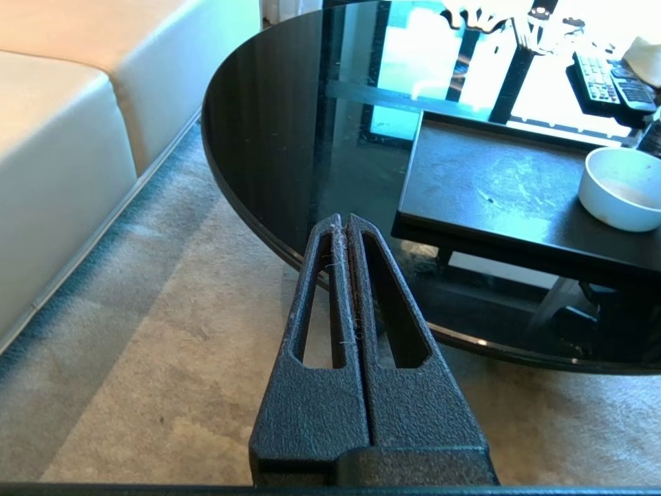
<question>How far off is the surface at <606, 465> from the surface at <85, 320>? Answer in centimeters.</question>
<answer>Around 102.6 cm, point to point.</answer>
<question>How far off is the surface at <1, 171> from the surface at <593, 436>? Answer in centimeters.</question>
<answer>Around 107.1 cm, point to point.</answer>
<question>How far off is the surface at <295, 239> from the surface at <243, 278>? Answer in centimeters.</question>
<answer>Around 53.8 cm, point to point.</answer>
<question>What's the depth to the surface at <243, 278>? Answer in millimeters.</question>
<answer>About 1018 mm.</answer>
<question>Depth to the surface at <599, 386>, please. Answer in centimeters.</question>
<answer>It's roughly 90.3 cm from the lens.</answer>
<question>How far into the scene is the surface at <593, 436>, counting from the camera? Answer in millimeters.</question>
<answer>The camera is 830 mm from the surface at <593, 436>.</answer>
